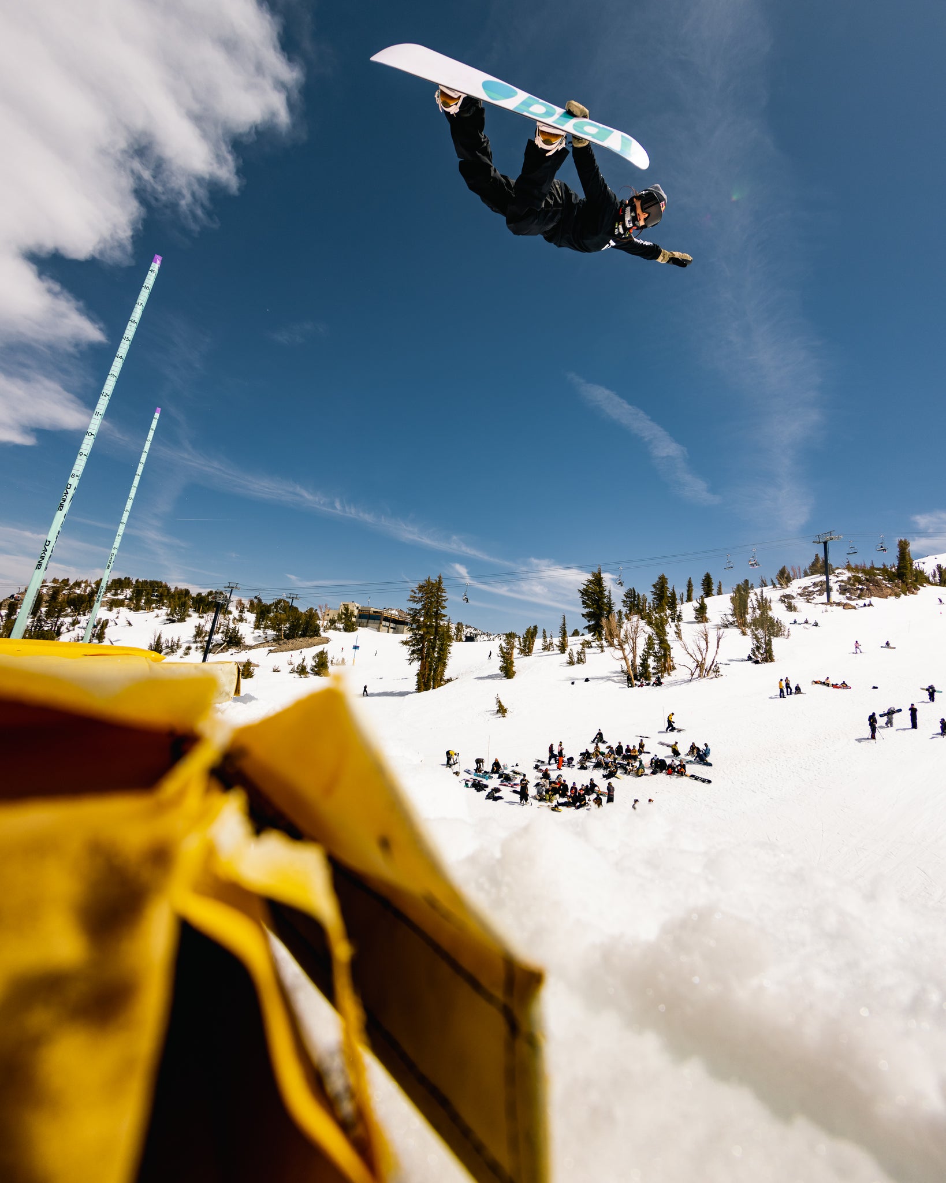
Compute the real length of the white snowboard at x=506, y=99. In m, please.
Taking its longest dimension, the white snowboard at x=506, y=99 measures about 1.422 meters.
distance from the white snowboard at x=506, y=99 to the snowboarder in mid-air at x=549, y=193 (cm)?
The white snowboard at x=506, y=99 and the snowboarder in mid-air at x=549, y=193 sit about 45.7 centimeters from each other.
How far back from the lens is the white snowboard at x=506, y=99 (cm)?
The z-distance from the camera to the white snowboard at x=506, y=99 is 281.8 centimeters.
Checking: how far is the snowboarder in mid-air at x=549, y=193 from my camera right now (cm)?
The snowboarder in mid-air at x=549, y=193 lies at roughly 303.3 centimeters from the camera.
